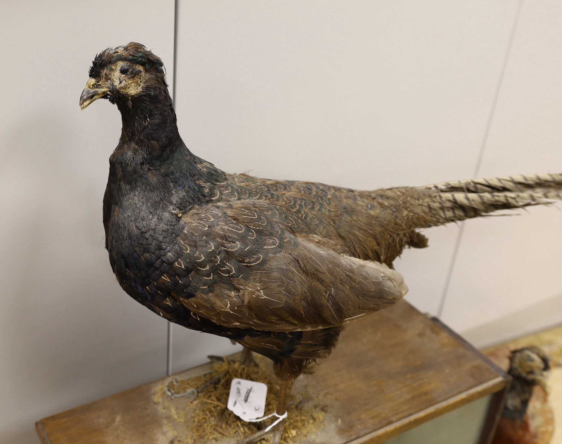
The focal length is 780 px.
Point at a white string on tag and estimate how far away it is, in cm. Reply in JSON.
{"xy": [267, 417], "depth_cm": 70.3}
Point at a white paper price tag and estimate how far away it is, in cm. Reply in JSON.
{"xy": [247, 399], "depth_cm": 71.5}
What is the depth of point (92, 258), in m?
0.725
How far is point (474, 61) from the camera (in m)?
0.837
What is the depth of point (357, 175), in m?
0.834
